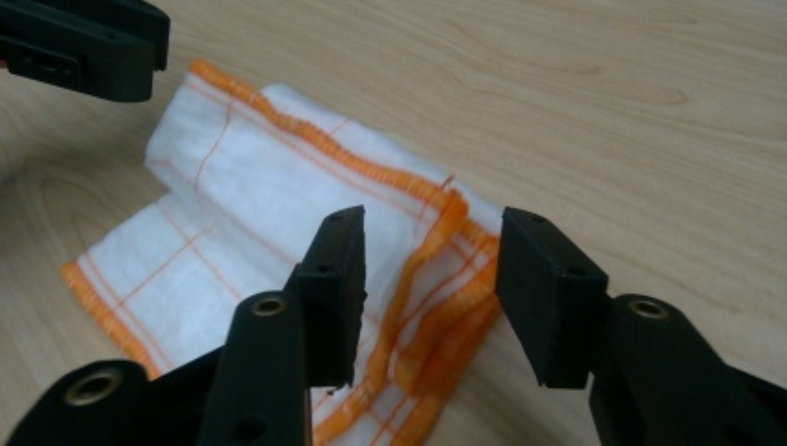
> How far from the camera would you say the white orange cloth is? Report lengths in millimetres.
164 millimeters
